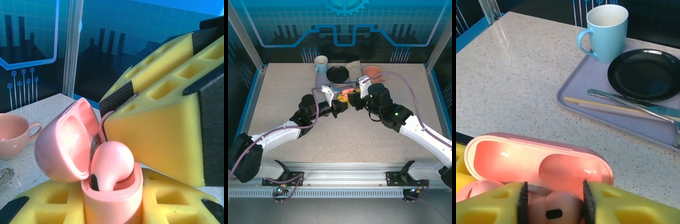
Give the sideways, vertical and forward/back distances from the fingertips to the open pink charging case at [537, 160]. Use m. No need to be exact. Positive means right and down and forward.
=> (-0.01, -0.01, 0.01)
